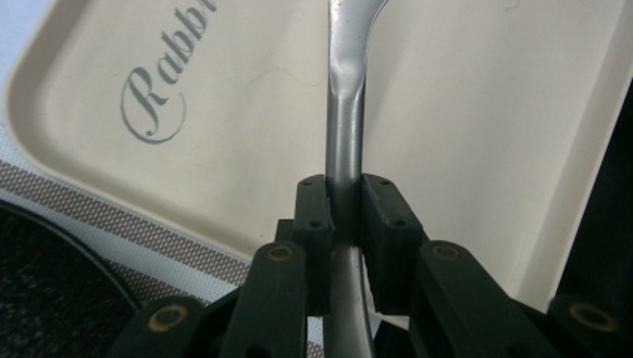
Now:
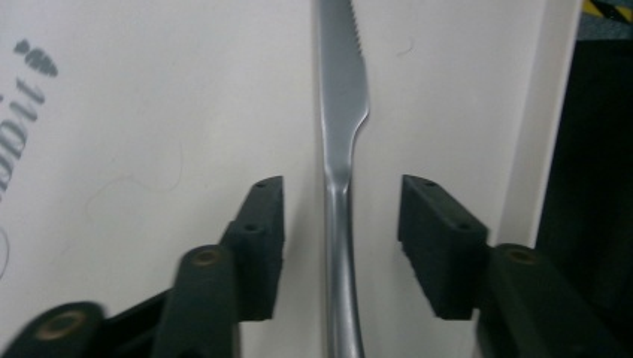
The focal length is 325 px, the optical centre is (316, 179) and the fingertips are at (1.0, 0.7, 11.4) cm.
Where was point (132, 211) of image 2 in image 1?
[283, 97]
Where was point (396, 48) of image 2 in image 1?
[504, 4]
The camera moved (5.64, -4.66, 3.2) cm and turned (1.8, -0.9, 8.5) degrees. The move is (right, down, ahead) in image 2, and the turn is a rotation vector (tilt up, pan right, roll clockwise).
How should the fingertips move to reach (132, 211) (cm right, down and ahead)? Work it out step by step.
In image 1: (283, 97)
Lens distortion: small
With the camera's turn undone = (283, 97) rotated by (-1.8, 0.9, -8.5) degrees = (277, 113)
Parallax in x = 277 - 132 = 145 px
Pixels from centre = 277 - 316 = -39 px
Depth = (focal length · move right - pixels from centre · move ahead) / parallax = (325 · 5.64 - (-39) · 3.2) / 145 = (1833 - (-124.8)) / 145 = 1957.8 / 145 = 13.5 cm
Right of the camera = (x - centre x) · depth / focal length = (132 - 316) · 13.5 / 325 = -7.6 cm
Down from the camera = (y - centre y) · depth / focal length = (211 - 179) · 13.5 / 325 = 1.3 cm
From the fingertips = (right, down, depth) - fingertips = (-7.6, 1.3, 13.5) - (1.0, 0.7, 11.4) = (-8.6, 0.6, 2.1) cm
Is that point where the fingertips would close? no
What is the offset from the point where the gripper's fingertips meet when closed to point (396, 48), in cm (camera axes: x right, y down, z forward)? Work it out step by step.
In image 1: (504, 4)
Lens distortion: small
With the camera's turn undone = (504, 4) rotated by (-1.8, 0.9, -8.5) degrees = (480, -10)
Parallax in x = 480 - 396 = 84 px
Pixels from centre = 480 - 316 = 164 px
Depth = (focal length · move right - pixels from centre · move ahead) / parallax = (325 · 5.64 - 164 · 3.2) / 84 = (1833 - 524.8) / 84 = 1308.2 / 84 = 15.6 cm
Right of the camera = (x - centre x) · depth / focal length = (396 - 316) · 15.6 / 325 = 3.8 cm
Down from the camera = (y - centre y) · depth / focal length = (48 - 179) · 15.6 / 325 = -6.3 cm
From the fingertips = (right, down, depth) - fingertips = (3.8, -6.3, 15.6) - (1.0, 0.7, 11.4) = (2.8, -7.0, 4.2) cm
Is that point where the fingertips would close? no
